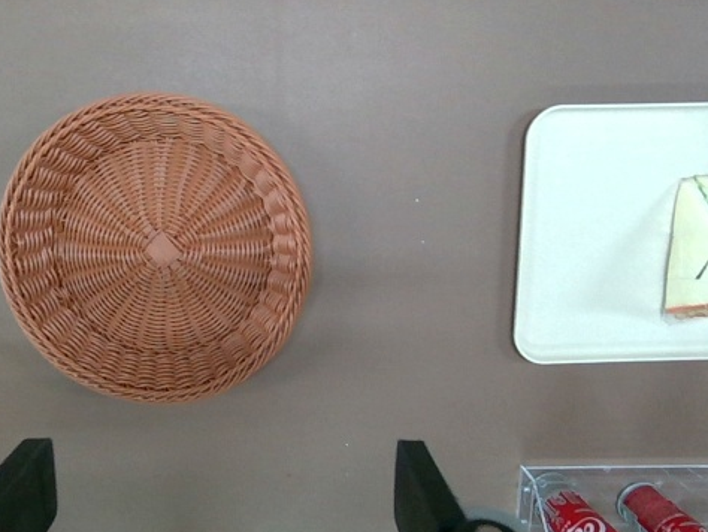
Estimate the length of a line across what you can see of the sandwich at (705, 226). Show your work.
Physical size ≈ 14.1 cm
Edges: (705, 175), (705, 316)
Size in the image = 316 - 175 = 141 px
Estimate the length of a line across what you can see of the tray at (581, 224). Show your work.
Physical size ≈ 26.6 cm
Edges: (630, 105), (630, 360)
Size in the image = 360 - 105 = 255 px
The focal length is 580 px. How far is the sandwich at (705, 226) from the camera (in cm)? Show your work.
Depth = focal length × physical size / size in the image = 580 × 14.1 / 141 = 58.0 cm
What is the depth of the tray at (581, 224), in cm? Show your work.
Depth = focal length × physical size / size in the image = 580 × 26.6 / 255 = 60.5 cm
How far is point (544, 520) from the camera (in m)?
0.601
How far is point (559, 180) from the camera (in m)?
0.582
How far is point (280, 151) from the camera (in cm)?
57.6
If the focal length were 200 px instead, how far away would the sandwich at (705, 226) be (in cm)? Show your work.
Depth = focal length × physical size / size in the image = 200 × 14.1 / 141 = 20.0 cm
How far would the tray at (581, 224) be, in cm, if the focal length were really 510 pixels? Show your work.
Depth = focal length × physical size / size in the image = 510 × 26.6 / 255 = 53.2 cm
